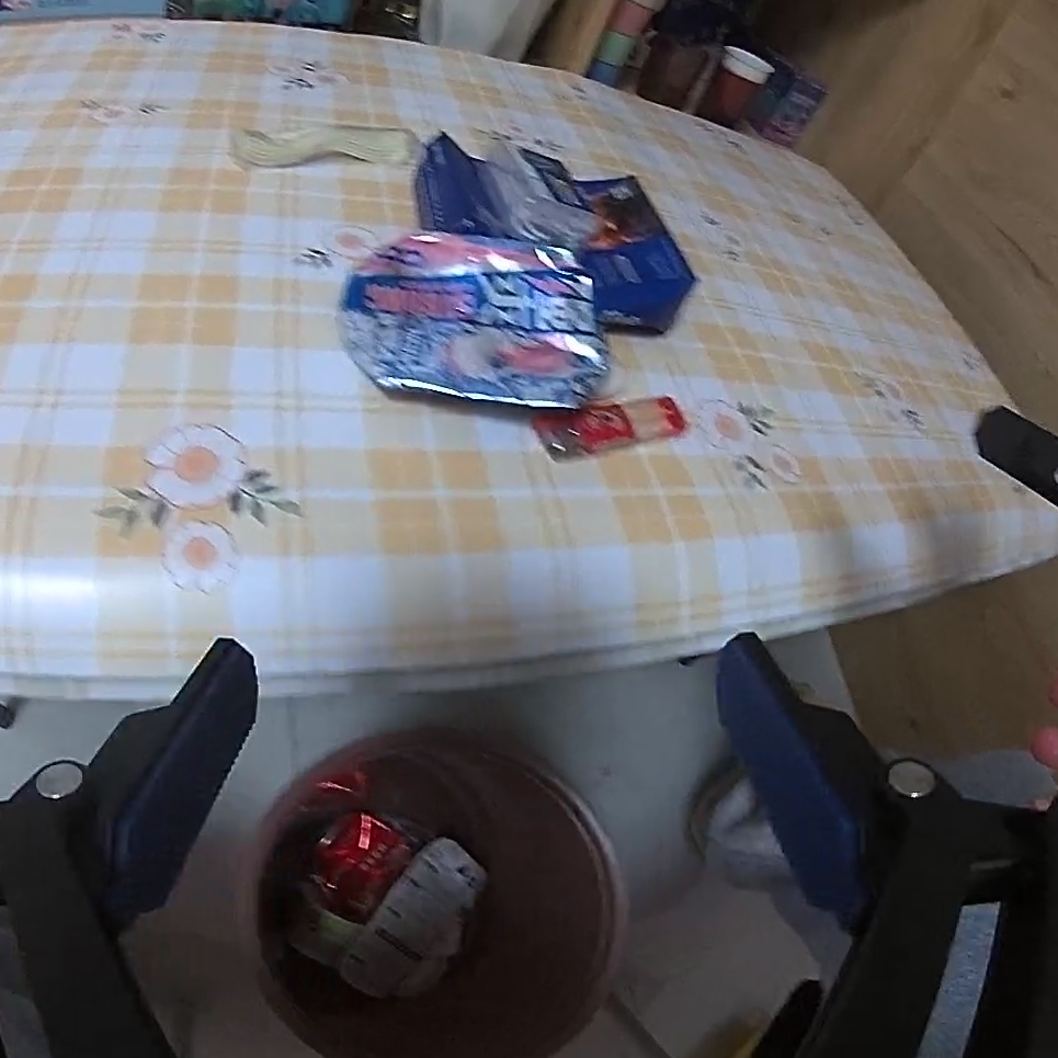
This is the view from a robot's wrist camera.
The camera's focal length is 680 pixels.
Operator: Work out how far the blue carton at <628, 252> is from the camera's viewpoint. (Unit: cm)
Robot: Roughly 38.2 cm.
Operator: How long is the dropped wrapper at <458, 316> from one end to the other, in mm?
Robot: Roughly 117 mm at its longest.
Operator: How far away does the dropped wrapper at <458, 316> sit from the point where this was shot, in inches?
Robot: Roughly 11.7 in from the viewpoint.
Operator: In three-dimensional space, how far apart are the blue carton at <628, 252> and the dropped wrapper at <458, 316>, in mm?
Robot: Somewhere around 143 mm.
